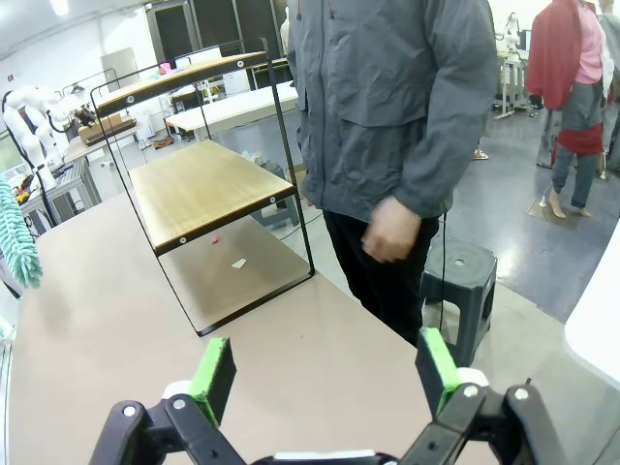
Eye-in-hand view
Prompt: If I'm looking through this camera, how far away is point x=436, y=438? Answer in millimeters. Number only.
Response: 73

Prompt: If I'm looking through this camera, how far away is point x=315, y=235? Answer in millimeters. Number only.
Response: 2315

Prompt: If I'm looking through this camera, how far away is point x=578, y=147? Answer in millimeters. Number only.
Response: 1558

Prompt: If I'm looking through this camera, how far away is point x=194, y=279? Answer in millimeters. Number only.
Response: 602

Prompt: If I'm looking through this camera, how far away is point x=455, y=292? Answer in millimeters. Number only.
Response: 1097

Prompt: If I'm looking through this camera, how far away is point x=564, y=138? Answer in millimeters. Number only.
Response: 1616

